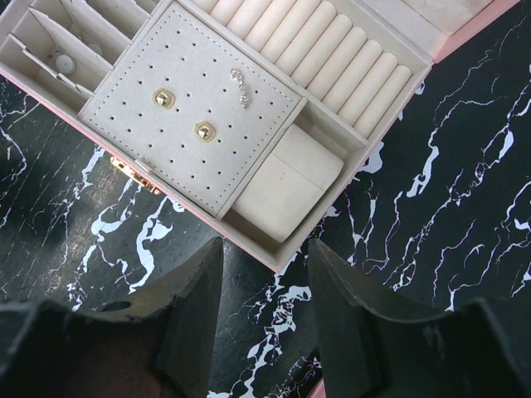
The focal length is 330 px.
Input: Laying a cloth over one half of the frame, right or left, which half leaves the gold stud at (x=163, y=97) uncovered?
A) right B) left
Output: A) right
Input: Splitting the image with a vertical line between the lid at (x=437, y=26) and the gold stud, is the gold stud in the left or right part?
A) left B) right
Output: A) left
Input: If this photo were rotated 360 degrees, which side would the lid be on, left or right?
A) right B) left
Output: A) right
